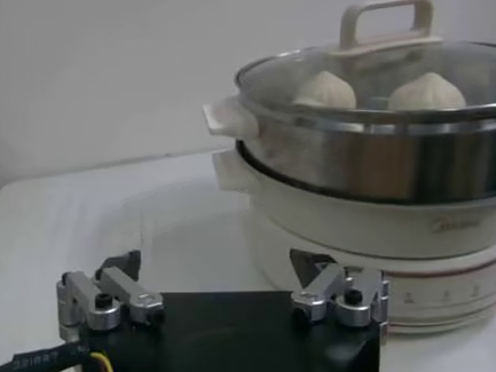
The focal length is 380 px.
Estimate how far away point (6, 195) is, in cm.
70.3
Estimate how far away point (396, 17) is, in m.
0.733
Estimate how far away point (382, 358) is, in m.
0.328
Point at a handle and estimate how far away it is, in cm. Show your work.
Position in the image: (418, 37)
Endpoints: (340, 31), (432, 16)
Size in the image = √((432 − 340)² + (31 − 16)²) = 93 px
Actual size ≈ 9.1 cm
Distance from the camera = focal length × actual size ÷ size in the image = 380 × 9.1 ÷ 93 = 37.2 cm
